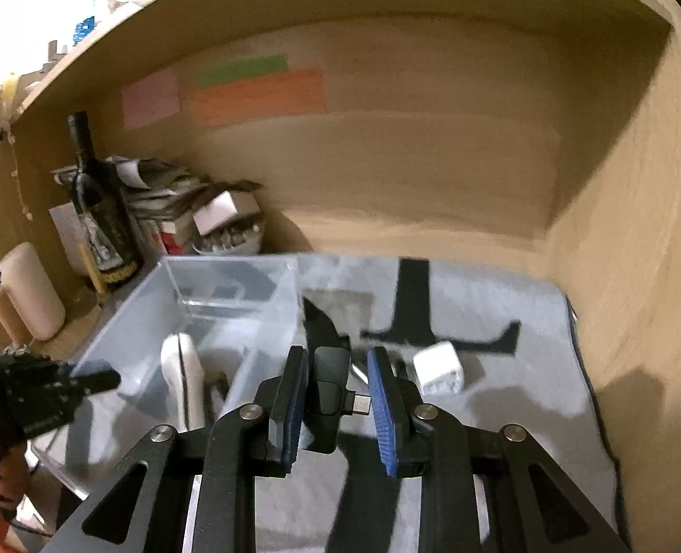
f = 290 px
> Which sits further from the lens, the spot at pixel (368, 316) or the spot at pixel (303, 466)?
The spot at pixel (368, 316).
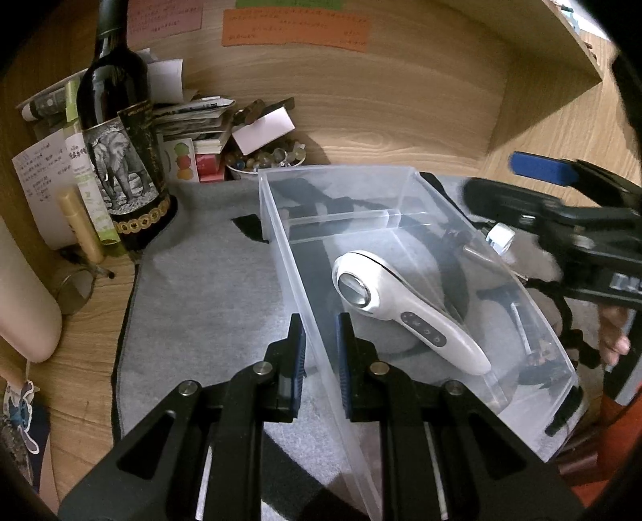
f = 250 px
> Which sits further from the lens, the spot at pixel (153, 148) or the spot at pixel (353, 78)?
The spot at pixel (353, 78).
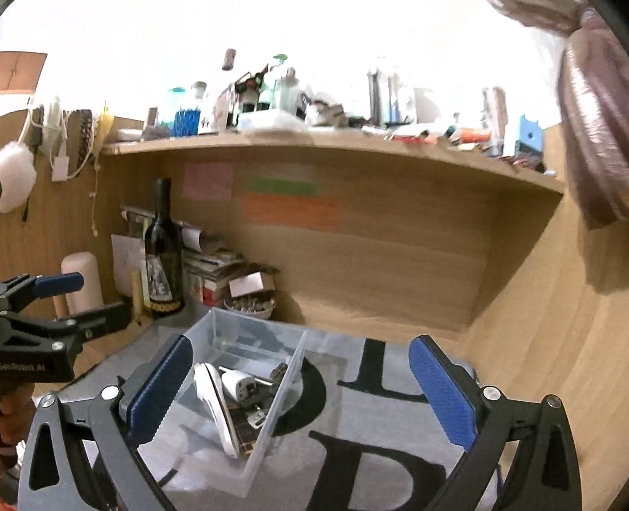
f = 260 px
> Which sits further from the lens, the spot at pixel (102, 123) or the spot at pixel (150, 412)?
The spot at pixel (102, 123).
